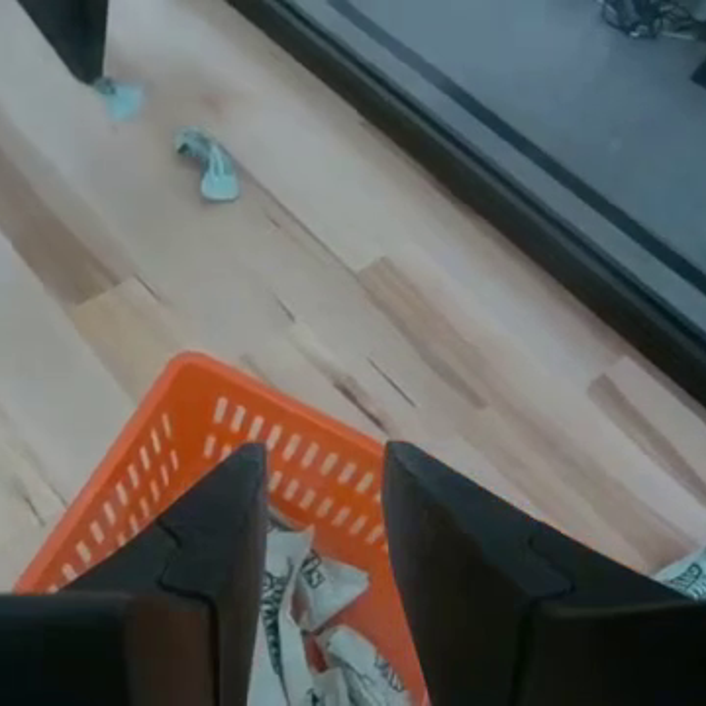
move to the packet at (116, 95) in tool frame: left by 0.10 m, up by 0.07 m and forward by 0.30 m
end effector lateral offset to the black frame rail at (518, 236): right by 0.13 m
fingers to the black frame rail at (518, 236) forward along the gripper's axis: 0.26 m
